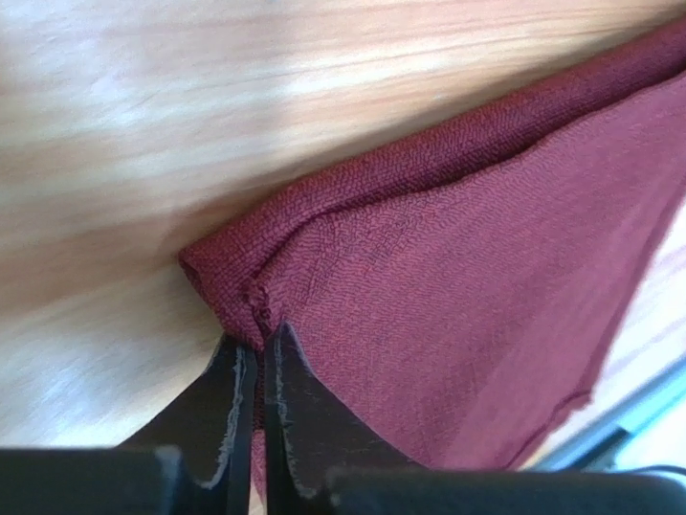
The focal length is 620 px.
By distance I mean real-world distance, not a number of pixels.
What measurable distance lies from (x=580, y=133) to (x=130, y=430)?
15.4 centimetres

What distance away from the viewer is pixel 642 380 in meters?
0.527

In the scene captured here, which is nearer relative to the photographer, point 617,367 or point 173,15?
point 173,15

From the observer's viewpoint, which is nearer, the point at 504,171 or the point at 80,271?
the point at 80,271

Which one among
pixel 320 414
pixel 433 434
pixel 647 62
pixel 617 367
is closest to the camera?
pixel 320 414

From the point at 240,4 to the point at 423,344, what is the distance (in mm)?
132

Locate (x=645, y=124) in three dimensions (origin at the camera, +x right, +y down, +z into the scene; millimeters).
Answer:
(104, -46, 229)

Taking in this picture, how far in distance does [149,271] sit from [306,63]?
5.1cm

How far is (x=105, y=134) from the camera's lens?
9.9 cm

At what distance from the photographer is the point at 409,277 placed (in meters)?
0.176

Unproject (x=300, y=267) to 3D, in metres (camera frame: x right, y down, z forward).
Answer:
(-0.010, 0.002, 0.139)

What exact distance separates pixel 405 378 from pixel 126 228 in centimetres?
12.4

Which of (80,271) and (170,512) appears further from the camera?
(80,271)

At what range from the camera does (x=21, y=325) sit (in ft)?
0.353

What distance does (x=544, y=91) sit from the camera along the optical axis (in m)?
0.178

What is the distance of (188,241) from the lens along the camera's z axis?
4.90 inches

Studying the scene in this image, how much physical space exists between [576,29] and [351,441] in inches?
5.68

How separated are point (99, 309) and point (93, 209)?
0.023 m

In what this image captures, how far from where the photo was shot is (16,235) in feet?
0.321

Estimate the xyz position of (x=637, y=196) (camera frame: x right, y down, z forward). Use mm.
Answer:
(118, -25, 269)

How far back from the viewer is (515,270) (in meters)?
0.224

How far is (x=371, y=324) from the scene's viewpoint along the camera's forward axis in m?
0.175

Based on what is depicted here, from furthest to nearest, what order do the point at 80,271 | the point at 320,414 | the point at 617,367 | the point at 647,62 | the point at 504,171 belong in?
the point at 617,367 → the point at 647,62 → the point at 504,171 → the point at 80,271 → the point at 320,414
